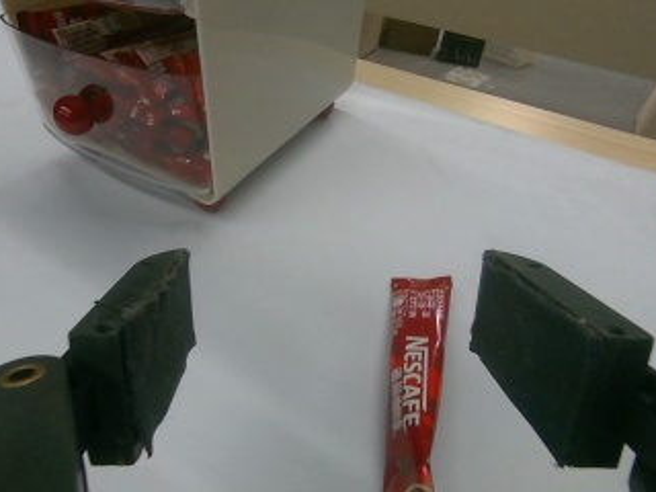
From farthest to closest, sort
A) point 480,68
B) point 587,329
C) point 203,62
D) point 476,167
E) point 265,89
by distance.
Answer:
point 480,68 > point 476,167 > point 265,89 > point 203,62 > point 587,329

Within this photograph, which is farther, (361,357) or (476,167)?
(476,167)

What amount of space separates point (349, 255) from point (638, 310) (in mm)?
135

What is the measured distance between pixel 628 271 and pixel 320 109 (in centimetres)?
18.9

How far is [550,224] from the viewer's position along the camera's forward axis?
0.26m

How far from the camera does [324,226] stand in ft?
0.77

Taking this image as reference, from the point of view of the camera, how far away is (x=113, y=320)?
66 mm

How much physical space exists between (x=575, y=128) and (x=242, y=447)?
1.237 feet

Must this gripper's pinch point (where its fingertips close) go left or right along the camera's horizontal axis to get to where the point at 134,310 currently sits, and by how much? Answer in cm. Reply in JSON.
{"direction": "left", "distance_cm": 3.1}

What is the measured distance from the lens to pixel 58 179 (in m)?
0.24

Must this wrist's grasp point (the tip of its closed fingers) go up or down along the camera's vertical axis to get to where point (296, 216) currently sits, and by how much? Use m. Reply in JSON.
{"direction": "up", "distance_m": 0.022}

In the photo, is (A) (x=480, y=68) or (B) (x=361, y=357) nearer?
(B) (x=361, y=357)

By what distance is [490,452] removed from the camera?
0.16m

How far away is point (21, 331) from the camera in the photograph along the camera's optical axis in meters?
0.17

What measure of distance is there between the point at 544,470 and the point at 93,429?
0.15 m

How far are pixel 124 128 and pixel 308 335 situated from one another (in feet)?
0.43

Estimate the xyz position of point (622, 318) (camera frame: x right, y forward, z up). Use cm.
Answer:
(4.6, 7.4, -1.1)

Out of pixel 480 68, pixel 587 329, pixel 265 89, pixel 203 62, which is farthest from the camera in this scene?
pixel 480 68

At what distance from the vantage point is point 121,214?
0.748 ft

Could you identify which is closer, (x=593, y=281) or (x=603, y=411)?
(x=603, y=411)

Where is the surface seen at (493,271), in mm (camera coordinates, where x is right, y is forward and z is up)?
(34, 95, -5)

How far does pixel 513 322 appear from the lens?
0.290ft

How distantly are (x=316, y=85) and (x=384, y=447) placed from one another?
197mm

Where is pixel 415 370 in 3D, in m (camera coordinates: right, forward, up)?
(0.031, 0.161, -0.044)

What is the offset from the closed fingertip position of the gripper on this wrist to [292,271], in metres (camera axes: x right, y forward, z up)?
(-0.017, 0.098, -0.006)

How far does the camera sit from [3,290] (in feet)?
0.61

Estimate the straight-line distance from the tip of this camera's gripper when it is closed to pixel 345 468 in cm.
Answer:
7.8
